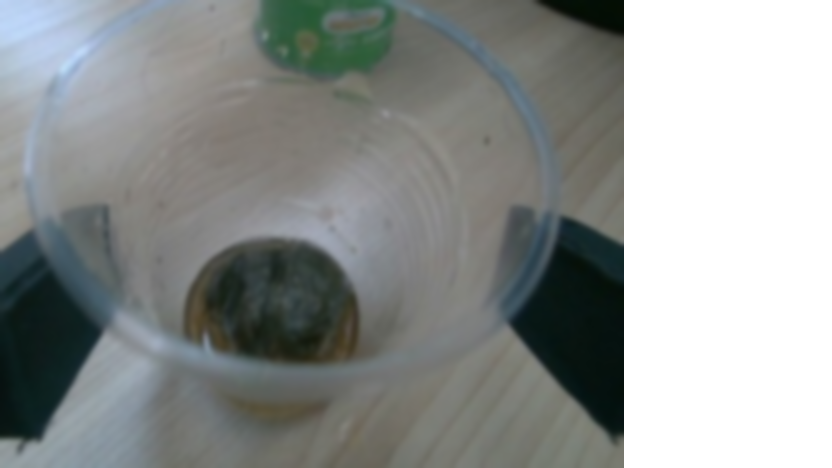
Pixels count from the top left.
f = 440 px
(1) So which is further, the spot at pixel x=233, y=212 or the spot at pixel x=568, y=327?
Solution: spot at pixel x=233, y=212
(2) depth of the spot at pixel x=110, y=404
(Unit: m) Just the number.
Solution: 0.124
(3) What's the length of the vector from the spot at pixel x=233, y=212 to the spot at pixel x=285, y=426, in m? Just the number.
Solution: 0.068
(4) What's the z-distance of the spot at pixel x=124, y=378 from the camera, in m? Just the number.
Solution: 0.128
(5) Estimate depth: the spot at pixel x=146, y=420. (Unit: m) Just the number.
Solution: 0.124
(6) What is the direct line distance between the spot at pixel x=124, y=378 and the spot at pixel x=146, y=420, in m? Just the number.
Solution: 0.014
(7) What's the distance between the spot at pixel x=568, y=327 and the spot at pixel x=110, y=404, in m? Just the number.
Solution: 0.118
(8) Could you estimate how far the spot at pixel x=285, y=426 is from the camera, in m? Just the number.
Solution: 0.128
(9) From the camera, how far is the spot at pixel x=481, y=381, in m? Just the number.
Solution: 0.141
